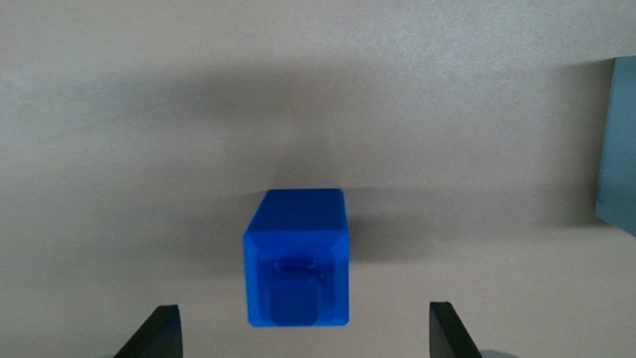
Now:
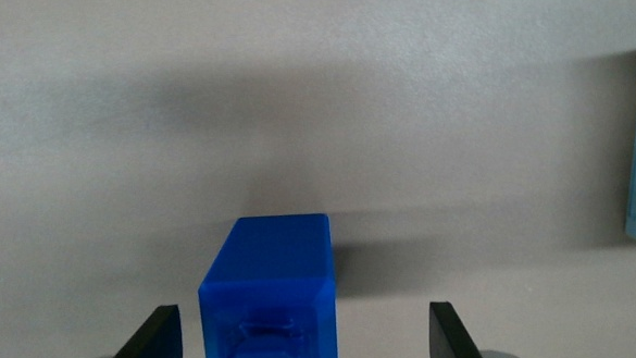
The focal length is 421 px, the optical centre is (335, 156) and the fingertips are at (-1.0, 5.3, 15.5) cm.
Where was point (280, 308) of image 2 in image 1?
[306, 252]
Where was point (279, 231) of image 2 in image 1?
[303, 200]
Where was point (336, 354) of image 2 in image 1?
[348, 291]
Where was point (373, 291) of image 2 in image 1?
[379, 257]
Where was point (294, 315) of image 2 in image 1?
[316, 257]
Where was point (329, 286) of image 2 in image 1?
[344, 237]
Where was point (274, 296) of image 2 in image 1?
[302, 244]
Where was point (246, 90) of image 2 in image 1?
[278, 84]
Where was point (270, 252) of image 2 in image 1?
[297, 214]
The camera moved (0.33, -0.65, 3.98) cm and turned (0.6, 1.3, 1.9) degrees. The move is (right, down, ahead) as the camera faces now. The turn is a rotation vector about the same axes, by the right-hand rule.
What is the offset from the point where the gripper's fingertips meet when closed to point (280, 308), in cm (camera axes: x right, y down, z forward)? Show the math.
In image 1: (306, 252)
Lens distortion: small
Without the rotation = (306, 252) rotated by (-0.6, -1.3, -1.9) degrees = (300, 258)
Parallax in y = 258 - 308 = -50 px
Pixels from centre = 258 - 156 = 102 px
Depth = (focal length * move down - pixels from centre * move ahead) / parallax = (421 * (-0.65) - 102 * 3.98) / (-50) = (-273.65 - 405.96) / (-50) = -679.61 / (-50) = 13.6 cm
Right of the camera = (x - centre x) * depth / focal length = (280 - 335) * 13.6 / 421 = -1.8 cm
Down from the camera = (y - centre y) * depth / focal length = (308 - 156) * 13.6 / 421 = 4.9 cm
From the fingertips = (right, down, depth) - fingertips = (-1.8, 4.9, 13.6) - (-1.0, 5.3, 15.5) = (-0.8, -0.4, -1.9) cm
Between the fingers? yes
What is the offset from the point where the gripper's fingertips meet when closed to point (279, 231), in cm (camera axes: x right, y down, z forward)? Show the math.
In image 1: (303, 200)
Lens distortion: small
Without the rotation = (303, 200) rotated by (-0.6, -1.3, -1.9) degrees = (295, 206)
Parallax in y = 206 - 231 = -25 px
Pixels from centre = 206 - 156 = 50 px
Depth = (focal length * move down - pixels from centre * move ahead) / parallax = (421 * (-0.65) - 50 * 3.98) / (-25) = (-273.65 - 199) / (-25) = -472.65 / (-25) = 18.9 cm
Right of the camera = (x - centre x) * depth / focal length = (279 - 335) * 18.9 / 421 = -2.5 cm
Down from the camera = (y - centre y) * depth / focal length = (231 - 156) * 18.9 / 421 = 3.4 cm
From the fingertips = (right, down, depth) - fingertips = (-2.5, 3.4, 18.9) - (-1.0, 5.3, 15.5) = (-1.5, -1.9, 3.4) cm
Between the fingers? no
